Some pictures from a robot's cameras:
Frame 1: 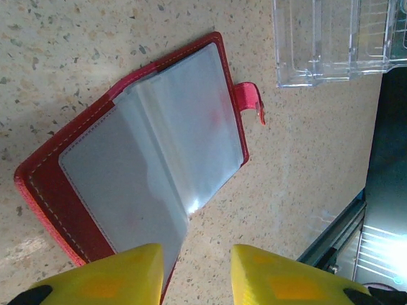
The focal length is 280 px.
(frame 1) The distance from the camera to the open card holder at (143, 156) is 0.141 m.
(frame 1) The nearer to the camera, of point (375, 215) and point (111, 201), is point (111, 201).
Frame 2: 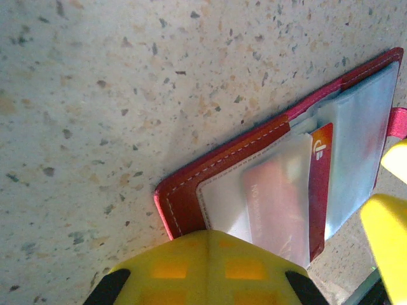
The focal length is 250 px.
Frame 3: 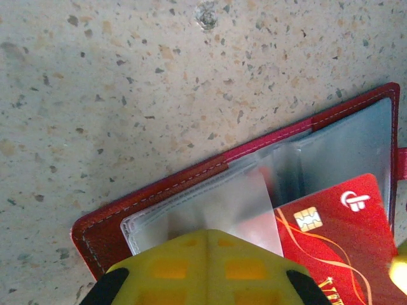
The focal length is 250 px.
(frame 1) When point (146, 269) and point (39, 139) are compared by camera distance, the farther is point (39, 139).
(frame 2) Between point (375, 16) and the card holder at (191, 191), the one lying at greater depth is point (375, 16).
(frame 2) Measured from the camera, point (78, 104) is 0.056 m away.
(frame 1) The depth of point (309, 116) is 0.329 m.
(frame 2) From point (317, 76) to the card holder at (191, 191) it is 0.075 m.
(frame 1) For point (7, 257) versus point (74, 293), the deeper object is point (7, 257).
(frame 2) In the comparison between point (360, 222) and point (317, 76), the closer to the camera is point (317, 76).
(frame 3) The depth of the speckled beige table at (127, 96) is 0.077 m.
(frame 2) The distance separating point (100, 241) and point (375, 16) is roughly 0.152 m.
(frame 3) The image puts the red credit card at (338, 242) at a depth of 0.096 m.
